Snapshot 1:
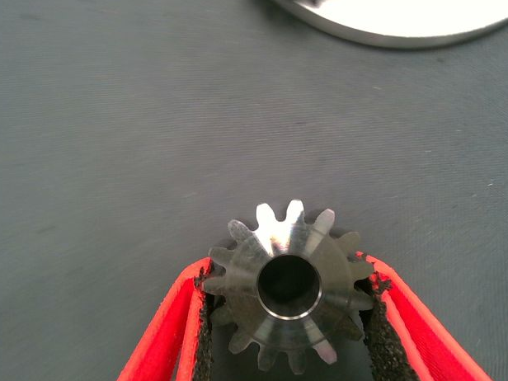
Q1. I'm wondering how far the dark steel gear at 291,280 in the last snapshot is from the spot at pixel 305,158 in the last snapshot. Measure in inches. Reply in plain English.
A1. Measured in 3D, the distance from the spot at pixel 305,158 in the last snapshot to the dark steel gear at 291,280 in the last snapshot is 1.7 in.

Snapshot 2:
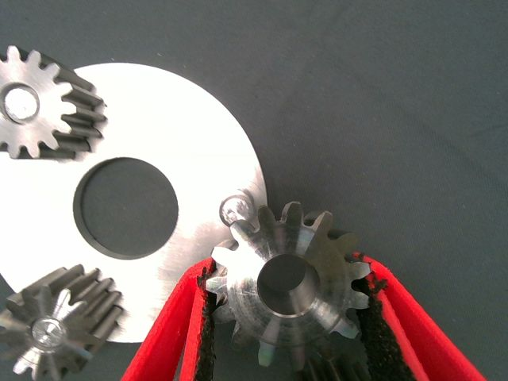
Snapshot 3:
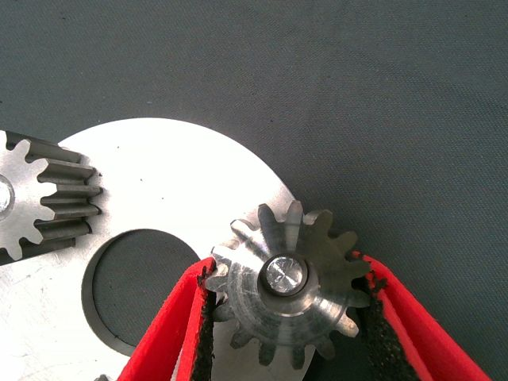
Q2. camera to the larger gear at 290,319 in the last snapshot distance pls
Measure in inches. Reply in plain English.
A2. The distance from the camera to the larger gear at 290,319 in the last snapshot comes out to 3.0 in.

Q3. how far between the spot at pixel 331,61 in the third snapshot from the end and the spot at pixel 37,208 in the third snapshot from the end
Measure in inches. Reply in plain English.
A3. As the crow flies, the spot at pixel 331,61 in the third snapshot from the end to the spot at pixel 37,208 in the third snapshot from the end is 4.3 in.

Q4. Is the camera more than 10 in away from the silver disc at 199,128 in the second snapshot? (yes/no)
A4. No

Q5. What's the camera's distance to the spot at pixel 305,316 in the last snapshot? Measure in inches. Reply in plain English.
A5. Looking through the camera, the spot at pixel 305,316 in the last snapshot is about 3.0 in away.

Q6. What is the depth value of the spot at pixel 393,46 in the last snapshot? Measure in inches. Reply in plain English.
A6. The spot at pixel 393,46 in the last snapshot has a depth from the camera of 5.1 in.

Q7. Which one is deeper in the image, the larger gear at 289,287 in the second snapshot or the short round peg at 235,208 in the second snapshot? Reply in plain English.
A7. As for the short round peg at 235,208 in the second snapshot and the larger gear at 289,287 in the second snapshot, the farther away is the short round peg.

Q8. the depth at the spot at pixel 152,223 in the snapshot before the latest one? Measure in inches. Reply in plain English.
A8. The camera is separated from the spot at pixel 152,223 in the snapshot before the latest one by 6.0 in.

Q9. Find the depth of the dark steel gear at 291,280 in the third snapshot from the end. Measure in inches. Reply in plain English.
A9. The depth of the dark steel gear at 291,280 in the third snapshot from the end is 3.2 in.

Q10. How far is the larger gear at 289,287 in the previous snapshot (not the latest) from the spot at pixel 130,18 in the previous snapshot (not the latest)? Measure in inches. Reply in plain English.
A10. distance from the larger gear at 289,287 in the previous snapshot (not the latest) to the spot at pixel 130,18 in the previous snapshot (not the latest) is roughly 5.7 in

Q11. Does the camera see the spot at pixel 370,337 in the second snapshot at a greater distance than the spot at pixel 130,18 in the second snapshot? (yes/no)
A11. No

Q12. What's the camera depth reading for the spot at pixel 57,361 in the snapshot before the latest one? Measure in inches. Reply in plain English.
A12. The photo places the spot at pixel 57,361 in the snapshot before the latest one at a depth of 4.8 in.

